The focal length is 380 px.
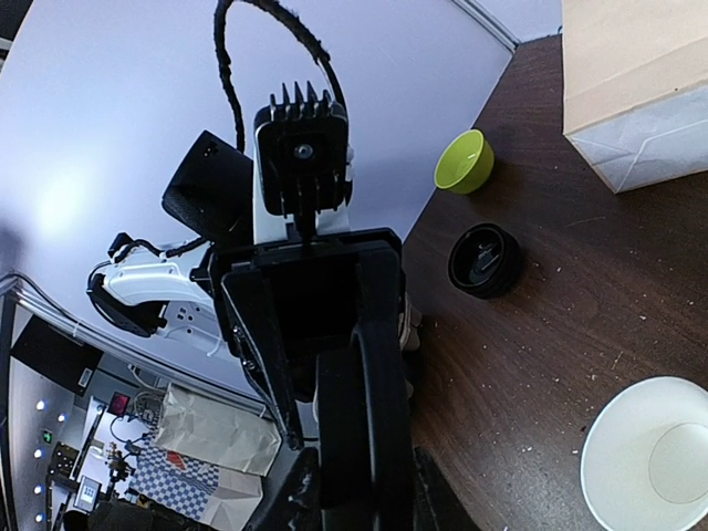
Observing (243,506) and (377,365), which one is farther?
(243,506)

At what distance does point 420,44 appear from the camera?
2.183 feet

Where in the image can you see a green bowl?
[465,160]

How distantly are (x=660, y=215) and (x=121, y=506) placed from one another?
314.5cm

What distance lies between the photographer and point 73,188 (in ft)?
1.877

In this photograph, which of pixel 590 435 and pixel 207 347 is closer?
pixel 590 435

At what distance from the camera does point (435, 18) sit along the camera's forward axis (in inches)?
25.69

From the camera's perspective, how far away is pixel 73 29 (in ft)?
1.534

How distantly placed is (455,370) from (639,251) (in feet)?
0.855

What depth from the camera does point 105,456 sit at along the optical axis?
2.730 metres

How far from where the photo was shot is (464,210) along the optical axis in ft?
1.929

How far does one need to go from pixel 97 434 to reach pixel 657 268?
439.5cm

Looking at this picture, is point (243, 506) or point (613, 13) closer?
point (613, 13)

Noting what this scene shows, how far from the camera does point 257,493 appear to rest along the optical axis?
0.700 meters

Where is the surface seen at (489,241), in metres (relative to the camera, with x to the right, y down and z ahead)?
(0.162, -0.026, 0.448)

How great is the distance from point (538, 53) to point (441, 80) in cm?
20.7

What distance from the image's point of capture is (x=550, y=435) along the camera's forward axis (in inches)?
11.51

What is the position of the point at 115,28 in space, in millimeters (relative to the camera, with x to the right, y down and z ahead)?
(-449, -432, 497)
